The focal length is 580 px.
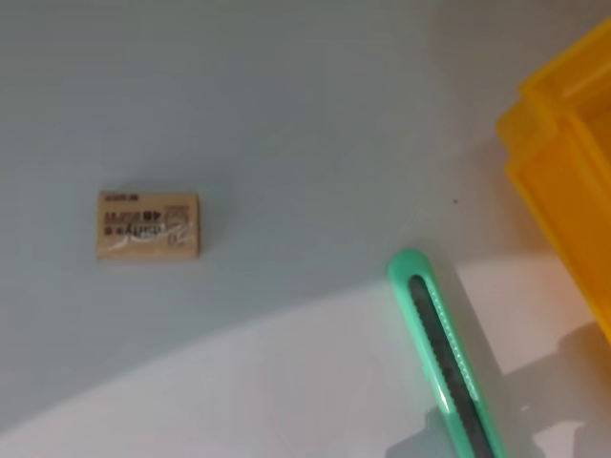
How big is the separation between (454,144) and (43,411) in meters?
0.169

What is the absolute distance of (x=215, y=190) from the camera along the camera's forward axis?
20.5cm

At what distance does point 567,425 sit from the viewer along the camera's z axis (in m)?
0.202

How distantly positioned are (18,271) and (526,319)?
0.175m

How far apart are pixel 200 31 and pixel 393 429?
0.158 metres

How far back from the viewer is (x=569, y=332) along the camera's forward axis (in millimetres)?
209

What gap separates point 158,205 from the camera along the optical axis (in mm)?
191

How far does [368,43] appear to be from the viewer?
0.222 meters

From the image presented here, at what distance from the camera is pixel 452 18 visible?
22.8cm

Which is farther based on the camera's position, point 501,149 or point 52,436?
point 501,149

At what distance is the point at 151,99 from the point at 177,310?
0.076 meters

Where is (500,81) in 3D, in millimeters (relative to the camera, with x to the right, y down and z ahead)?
(73, -57, 225)

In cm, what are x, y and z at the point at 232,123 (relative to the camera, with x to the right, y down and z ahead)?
(-2.9, -3.9, 21.0)

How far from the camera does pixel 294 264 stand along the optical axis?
0.203m

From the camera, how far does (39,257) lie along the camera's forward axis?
19.5 cm

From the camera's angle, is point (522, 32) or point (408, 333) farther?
point (522, 32)

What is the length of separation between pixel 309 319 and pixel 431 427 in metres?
0.055

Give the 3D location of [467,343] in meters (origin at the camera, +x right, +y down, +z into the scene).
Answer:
(0.055, 0.040, 0.204)

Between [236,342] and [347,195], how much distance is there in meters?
0.065

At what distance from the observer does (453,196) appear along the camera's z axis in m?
0.214
